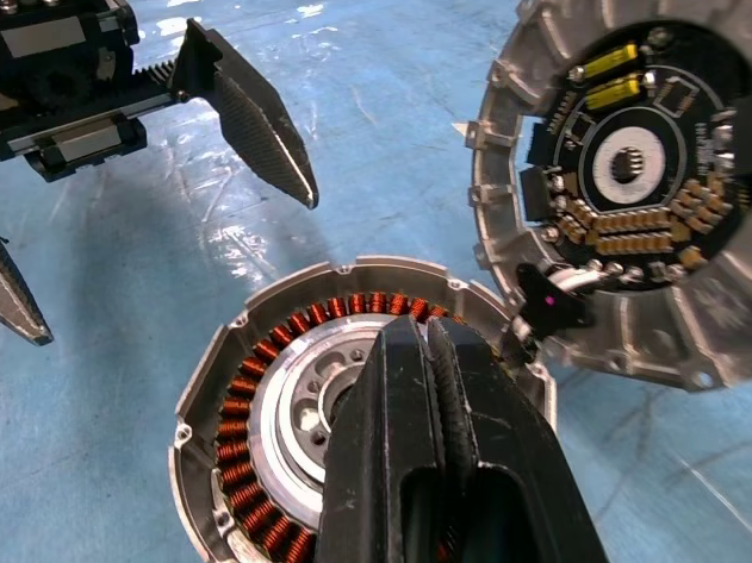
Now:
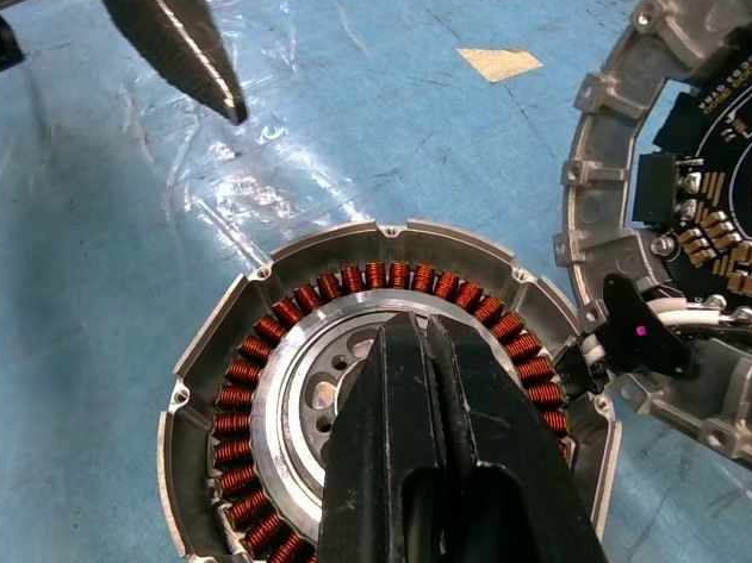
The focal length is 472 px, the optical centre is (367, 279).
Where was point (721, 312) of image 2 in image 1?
[598, 270]
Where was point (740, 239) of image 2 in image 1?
[596, 215]
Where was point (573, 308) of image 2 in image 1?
[500, 300]
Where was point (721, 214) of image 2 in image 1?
[580, 201]
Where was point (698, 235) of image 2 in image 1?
[571, 219]
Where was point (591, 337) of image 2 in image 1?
[517, 318]
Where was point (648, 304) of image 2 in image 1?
[549, 278]
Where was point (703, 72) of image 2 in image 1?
[543, 106]
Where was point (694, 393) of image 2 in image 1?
[595, 337]
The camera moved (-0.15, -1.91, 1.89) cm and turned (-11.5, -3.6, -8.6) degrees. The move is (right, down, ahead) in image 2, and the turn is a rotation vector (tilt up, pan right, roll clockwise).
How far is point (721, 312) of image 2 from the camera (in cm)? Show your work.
Same point in image 1: (598, 270)
Lens distortion: small
Corrected for the turn = (598, 270) rotated by (11.5, 3.6, 8.6) degrees = (646, 211)
Shift in y = 211 - 312 = -101 px
Pixels from centre = 211 - 279 = -68 px
Depth = (focal length * move down - pixels from centre * move ahead) / shift = (472 * (-1.91) - (-68) * 1.89) / (-101) = (-901.52 - (-128.52)) / (-101) = -773 / (-101) = 7.7 cm
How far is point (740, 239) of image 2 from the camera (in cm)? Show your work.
Same point in image 1: (596, 215)
Lens distortion: small
Corrected for the turn = (596, 215) rotated by (11.5, 3.6, 8.6) degrees = (660, 152)
Shift in y = 152 - 239 = -87 px
Pixels from centre = 152 - 279 = -127 px
Depth = (focal length * move down - pixels from centre * move ahead) / shift = (472 * (-1.91) - (-127) * 1.89) / (-87) = (-901.52 - (-240.03)) / (-87) = -661.49 / (-87) = 7.6 cm
